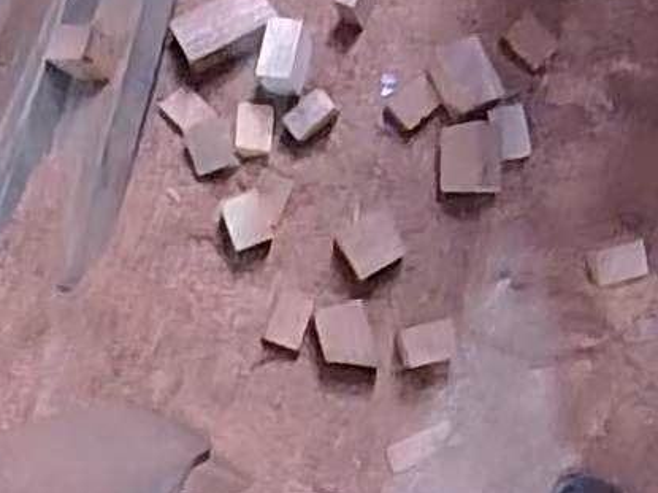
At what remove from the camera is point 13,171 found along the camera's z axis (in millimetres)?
1074

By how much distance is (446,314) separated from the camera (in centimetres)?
113.0

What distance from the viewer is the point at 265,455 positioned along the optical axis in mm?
1101

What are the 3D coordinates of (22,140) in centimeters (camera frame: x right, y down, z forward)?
(-31.9, -11.1, 107.8)

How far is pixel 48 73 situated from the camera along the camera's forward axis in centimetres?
108.6

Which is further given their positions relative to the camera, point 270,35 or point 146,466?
point 270,35

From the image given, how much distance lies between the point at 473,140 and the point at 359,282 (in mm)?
205

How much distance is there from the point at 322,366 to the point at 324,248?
13.2 cm

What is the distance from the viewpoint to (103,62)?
106.6 cm

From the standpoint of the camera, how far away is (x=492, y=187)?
1.14m

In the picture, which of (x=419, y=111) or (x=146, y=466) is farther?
(x=419, y=111)

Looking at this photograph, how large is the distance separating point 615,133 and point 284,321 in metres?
0.43

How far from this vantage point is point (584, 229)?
114.5cm

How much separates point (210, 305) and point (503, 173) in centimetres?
35.8

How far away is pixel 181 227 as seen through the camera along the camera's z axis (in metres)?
1.12

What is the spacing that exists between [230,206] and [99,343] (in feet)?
0.67

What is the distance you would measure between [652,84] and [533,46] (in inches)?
5.59

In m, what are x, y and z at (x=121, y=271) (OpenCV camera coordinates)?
(-0.219, 0.027, 1.089)

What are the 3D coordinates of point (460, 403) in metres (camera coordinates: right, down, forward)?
(0.148, 0.176, 1.136)

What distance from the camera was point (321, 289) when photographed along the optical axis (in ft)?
3.71
